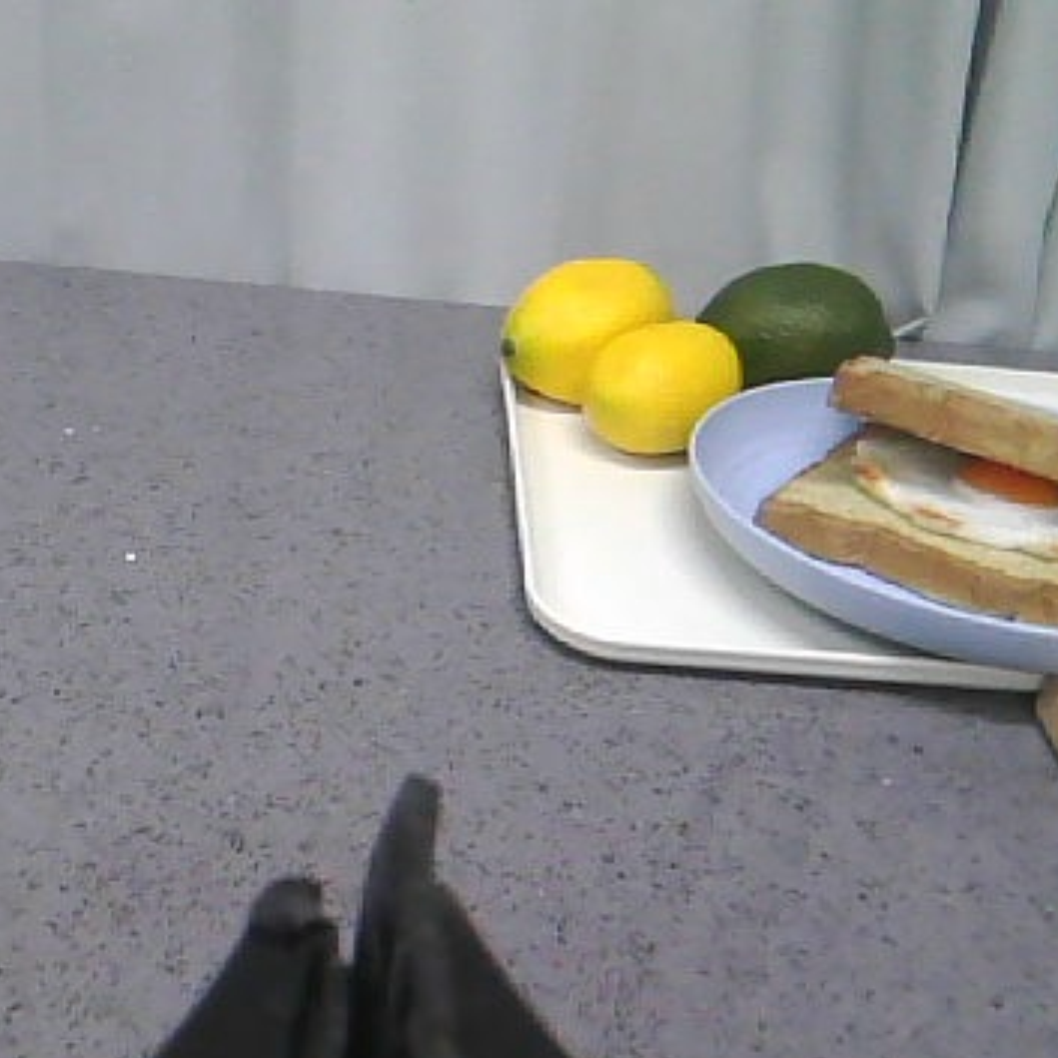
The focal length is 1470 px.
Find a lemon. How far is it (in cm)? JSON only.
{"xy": [594, 298], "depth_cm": 66.1}
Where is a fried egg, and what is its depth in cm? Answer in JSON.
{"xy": [981, 502], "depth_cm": 55.8}
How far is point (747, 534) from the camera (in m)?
0.533
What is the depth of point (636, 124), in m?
0.737
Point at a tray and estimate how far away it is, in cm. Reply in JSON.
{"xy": [633, 582], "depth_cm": 56.8}
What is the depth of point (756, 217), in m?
0.766
